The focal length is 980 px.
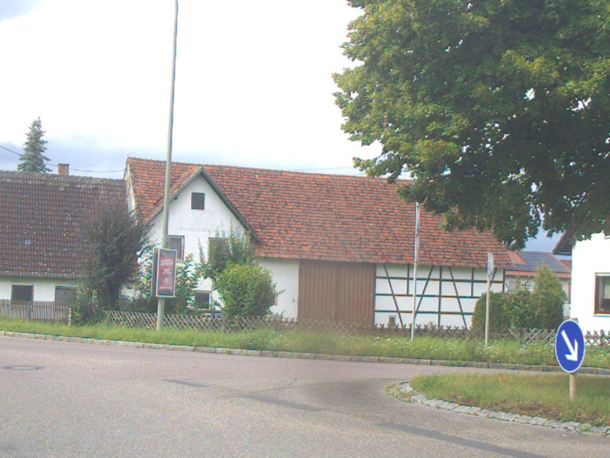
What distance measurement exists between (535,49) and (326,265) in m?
40.2

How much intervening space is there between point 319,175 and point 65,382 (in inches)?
1653

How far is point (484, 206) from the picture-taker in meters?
16.7

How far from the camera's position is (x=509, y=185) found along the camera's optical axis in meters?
14.2

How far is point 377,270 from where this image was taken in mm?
52896

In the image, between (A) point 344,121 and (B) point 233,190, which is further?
(B) point 233,190

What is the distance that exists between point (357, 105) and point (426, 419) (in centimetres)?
428

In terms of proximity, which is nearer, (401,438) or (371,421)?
(401,438)

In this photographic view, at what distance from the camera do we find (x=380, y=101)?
41.1 feet

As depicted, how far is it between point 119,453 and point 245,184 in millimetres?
45605

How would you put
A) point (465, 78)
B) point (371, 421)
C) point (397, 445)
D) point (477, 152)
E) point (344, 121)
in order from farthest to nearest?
point (477, 152) > point (344, 121) > point (465, 78) > point (371, 421) > point (397, 445)

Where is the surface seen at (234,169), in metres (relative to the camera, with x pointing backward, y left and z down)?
(-54.65, 3.93, -3.13)

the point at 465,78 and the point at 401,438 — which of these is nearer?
the point at 401,438

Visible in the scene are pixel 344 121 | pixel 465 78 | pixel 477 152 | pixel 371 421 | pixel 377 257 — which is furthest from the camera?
pixel 377 257

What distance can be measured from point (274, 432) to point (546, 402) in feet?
11.9

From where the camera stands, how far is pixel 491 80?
40.0 feet

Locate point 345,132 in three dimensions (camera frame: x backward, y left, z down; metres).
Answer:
(-14.22, -0.57, -1.31)

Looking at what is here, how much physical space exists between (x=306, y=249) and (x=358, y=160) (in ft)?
120

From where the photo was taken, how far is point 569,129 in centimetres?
1472

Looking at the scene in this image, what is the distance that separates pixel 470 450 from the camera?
9309 mm

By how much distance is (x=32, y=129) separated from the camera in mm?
67933

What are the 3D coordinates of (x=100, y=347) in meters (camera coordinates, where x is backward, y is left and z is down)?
(-23.77, 5.01, 2.76)

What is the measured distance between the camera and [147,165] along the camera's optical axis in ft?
173
